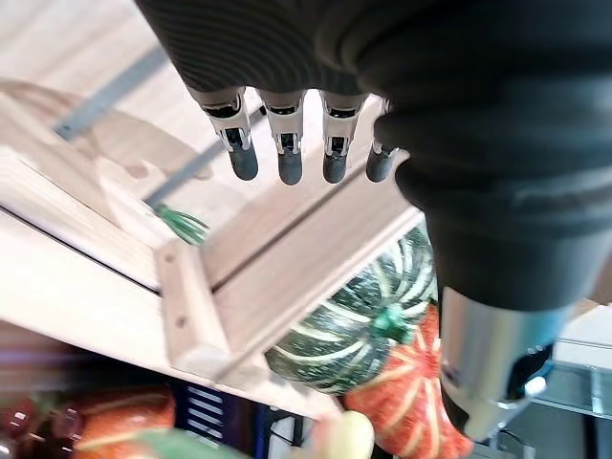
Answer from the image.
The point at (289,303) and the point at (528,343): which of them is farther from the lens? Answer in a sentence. Of the two, the point at (289,303) and the point at (528,343), the farther is the point at (289,303).
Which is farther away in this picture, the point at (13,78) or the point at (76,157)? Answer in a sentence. Depth comparison of the point at (13,78) and the point at (76,157): the farther is the point at (76,157).
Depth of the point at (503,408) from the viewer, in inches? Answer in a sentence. Seen from the camera, the point at (503,408) lies at a depth of 2.6 inches.
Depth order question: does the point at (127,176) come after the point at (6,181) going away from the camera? yes
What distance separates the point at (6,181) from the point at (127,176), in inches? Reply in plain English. Straight-line distance, the point at (6,181) to the point at (127,176): 3.7 inches.
